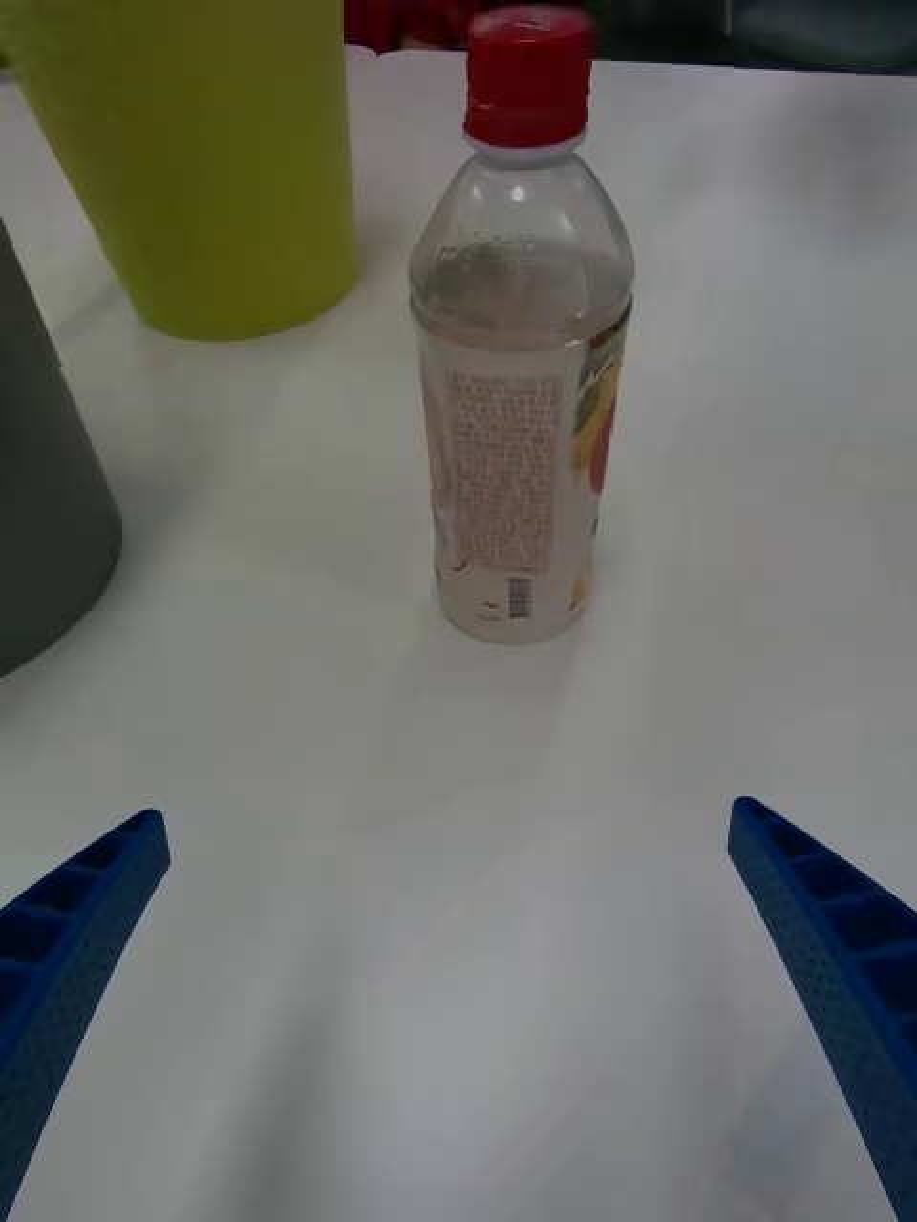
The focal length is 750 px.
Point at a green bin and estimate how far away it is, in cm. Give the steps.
Position in the image: (199, 153)
Edge pixels: (63, 170), (350, 170)
Apparent size = 350 - 63 = 287 px
True size: about 15.8 cm
Distance from the camera = focal length * true size / apparent size = 750 * 15.8 / 287 = 41.3 cm
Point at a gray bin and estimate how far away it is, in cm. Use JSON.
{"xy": [41, 499], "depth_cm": 27.6}
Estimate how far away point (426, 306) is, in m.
0.214
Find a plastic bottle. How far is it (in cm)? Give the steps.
Position in the image: (518, 361)
Edge pixels: (415, 325), (627, 325)
Apparent size = 627 - 415 = 212 px
True size: about 6.3 cm
Distance from the camera = focal length * true size / apparent size = 750 * 6.3 / 212 = 22.3 cm
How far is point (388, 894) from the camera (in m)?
0.247
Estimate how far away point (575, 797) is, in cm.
26.8
